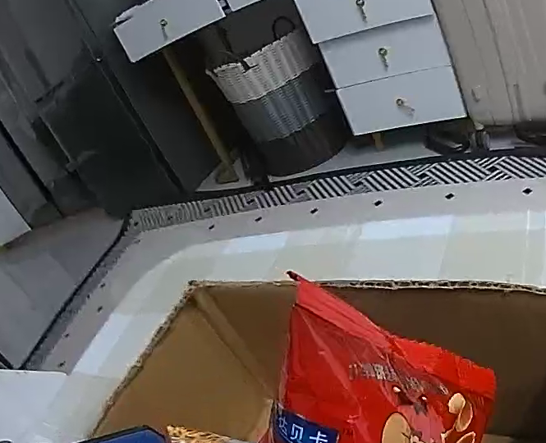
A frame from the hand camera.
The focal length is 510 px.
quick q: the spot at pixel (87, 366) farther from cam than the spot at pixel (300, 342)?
yes
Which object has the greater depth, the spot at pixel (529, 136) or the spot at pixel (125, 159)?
The spot at pixel (125, 159), I'd say.
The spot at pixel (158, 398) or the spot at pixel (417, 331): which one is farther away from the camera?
My answer is the spot at pixel (158, 398).
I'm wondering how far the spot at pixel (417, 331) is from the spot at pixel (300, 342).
They're about 12.3 cm apart.
